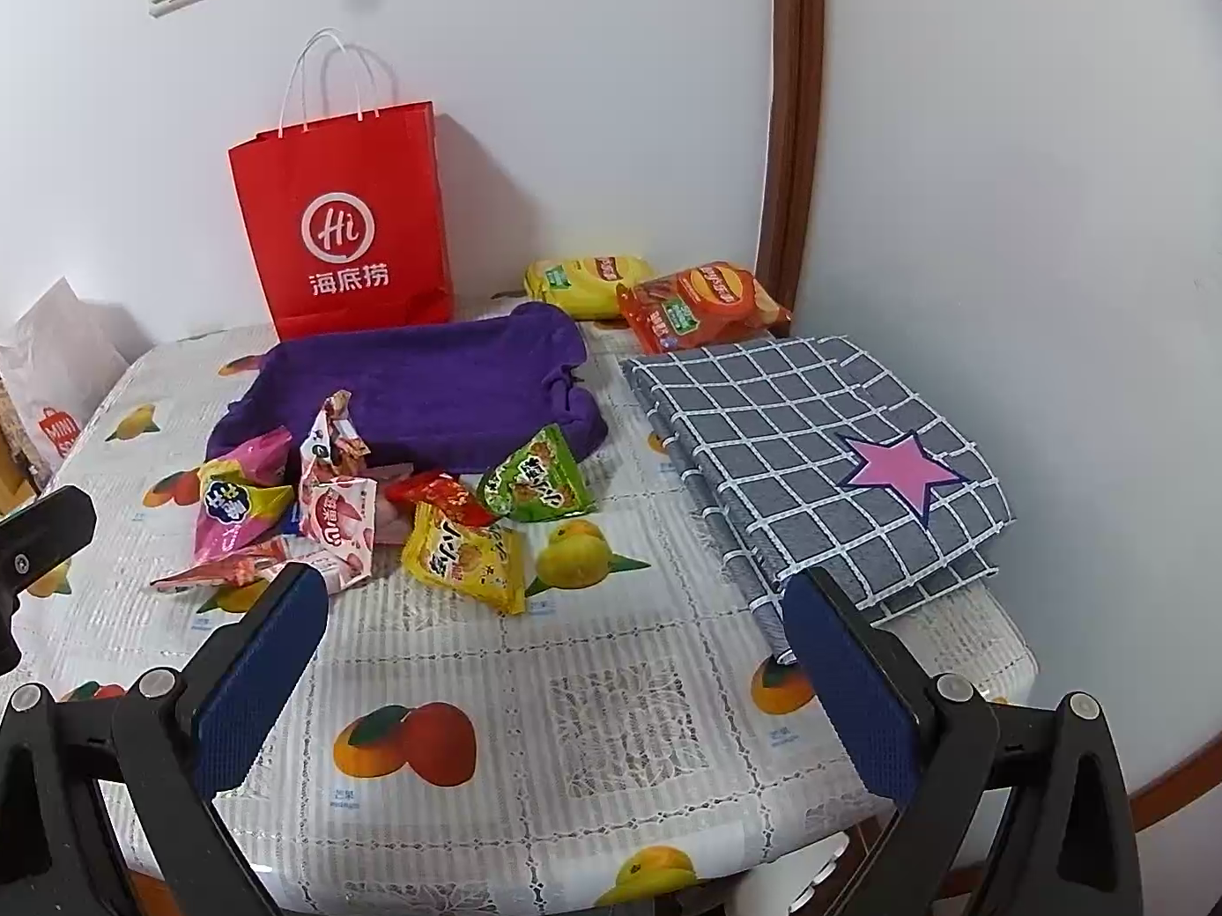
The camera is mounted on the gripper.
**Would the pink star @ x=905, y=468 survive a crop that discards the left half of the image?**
yes

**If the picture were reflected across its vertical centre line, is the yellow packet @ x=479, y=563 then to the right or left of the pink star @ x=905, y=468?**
right

